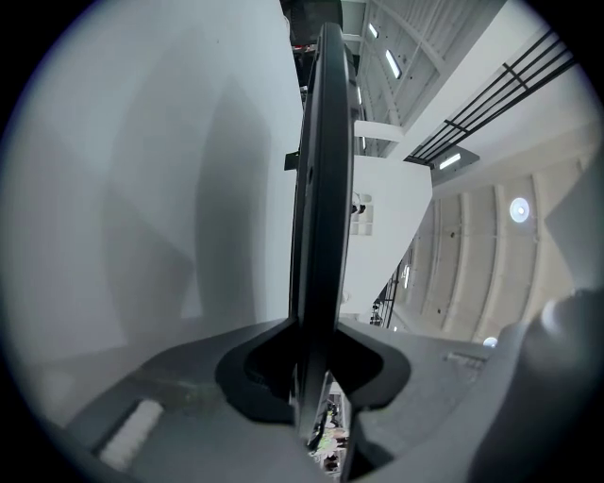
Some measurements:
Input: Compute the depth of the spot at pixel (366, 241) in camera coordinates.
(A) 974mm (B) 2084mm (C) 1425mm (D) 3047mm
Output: D
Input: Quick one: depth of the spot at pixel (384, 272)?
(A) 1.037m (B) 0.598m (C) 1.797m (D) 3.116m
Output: D
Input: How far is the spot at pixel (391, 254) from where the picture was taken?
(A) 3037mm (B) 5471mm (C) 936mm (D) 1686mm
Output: A
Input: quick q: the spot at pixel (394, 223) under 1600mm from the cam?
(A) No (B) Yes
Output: A
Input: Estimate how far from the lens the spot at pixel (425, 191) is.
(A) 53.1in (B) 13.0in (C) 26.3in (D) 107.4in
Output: D
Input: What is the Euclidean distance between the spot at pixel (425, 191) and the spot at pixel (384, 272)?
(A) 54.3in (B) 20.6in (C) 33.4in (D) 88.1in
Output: D
